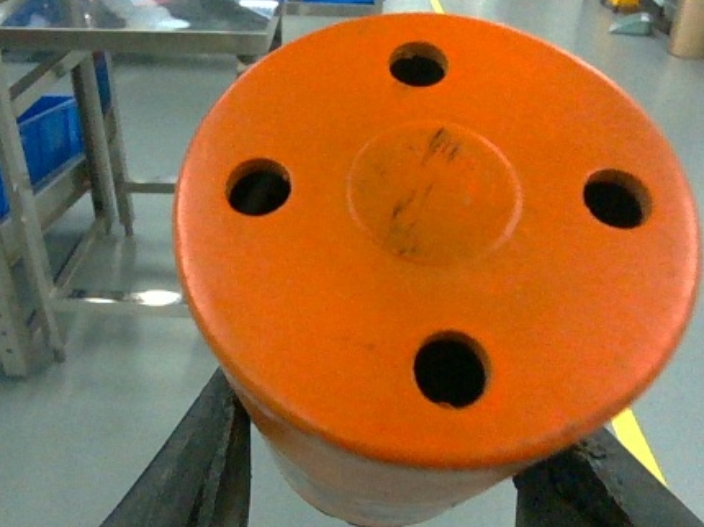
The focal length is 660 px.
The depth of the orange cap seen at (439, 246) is 2.7 in.
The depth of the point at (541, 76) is 2.7 in.
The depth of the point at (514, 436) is 2.6 in.
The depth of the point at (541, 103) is 2.7 in.
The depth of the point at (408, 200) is 2.7 in.
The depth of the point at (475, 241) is 2.7 in.
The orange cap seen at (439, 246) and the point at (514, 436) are 0.8 in apart.
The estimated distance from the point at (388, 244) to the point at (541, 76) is 0.9 in.
